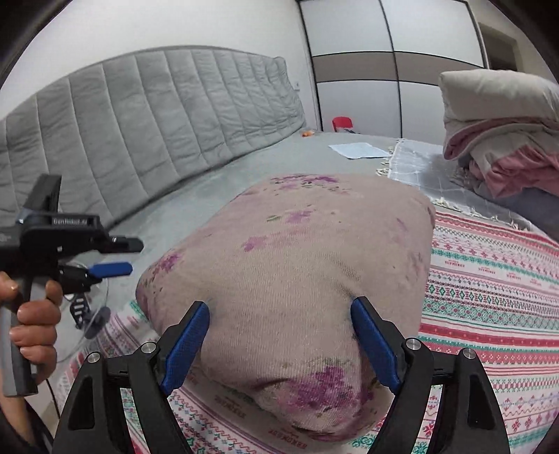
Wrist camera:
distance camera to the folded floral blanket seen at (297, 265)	12.2 cm
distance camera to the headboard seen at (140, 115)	51.5 cm
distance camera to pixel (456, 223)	34.9 cm
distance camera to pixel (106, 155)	44.6 cm
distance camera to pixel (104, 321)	27.6 cm
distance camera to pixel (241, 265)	13.1 cm
